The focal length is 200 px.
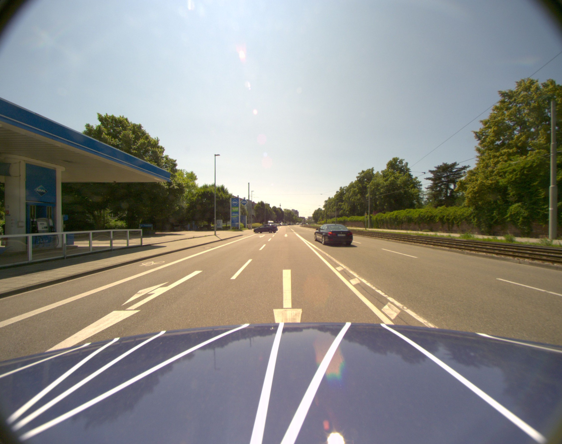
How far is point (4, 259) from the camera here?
345 inches

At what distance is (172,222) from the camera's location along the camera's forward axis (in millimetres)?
46268

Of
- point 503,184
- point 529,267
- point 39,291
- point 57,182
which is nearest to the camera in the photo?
point 39,291

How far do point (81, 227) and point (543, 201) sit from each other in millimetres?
44442

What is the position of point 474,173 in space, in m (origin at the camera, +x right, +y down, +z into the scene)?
(22.42, -5.94, 22.97)

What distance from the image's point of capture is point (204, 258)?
9.85 m

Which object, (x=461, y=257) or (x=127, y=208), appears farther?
(x=127, y=208)

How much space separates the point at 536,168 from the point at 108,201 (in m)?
44.9

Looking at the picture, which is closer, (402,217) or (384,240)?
(384,240)

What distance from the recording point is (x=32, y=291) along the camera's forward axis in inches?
197

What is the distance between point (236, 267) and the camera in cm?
774

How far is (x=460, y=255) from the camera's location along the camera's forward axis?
9.35m

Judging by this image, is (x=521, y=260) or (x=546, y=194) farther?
(x=546, y=194)

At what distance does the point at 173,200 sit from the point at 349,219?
157 ft

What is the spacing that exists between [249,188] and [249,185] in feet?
2.30

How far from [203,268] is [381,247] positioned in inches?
399

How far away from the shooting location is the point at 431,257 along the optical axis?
8703 millimetres

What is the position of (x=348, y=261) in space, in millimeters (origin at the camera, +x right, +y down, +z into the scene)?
(2664, 1494, 7912)

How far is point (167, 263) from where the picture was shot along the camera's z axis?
881 cm

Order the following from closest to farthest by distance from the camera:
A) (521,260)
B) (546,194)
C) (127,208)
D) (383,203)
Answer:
(521,260), (546,194), (127,208), (383,203)

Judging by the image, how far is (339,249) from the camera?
438 inches

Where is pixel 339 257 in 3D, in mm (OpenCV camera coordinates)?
(2565, 1478, 8825)

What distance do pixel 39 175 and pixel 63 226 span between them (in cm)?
298
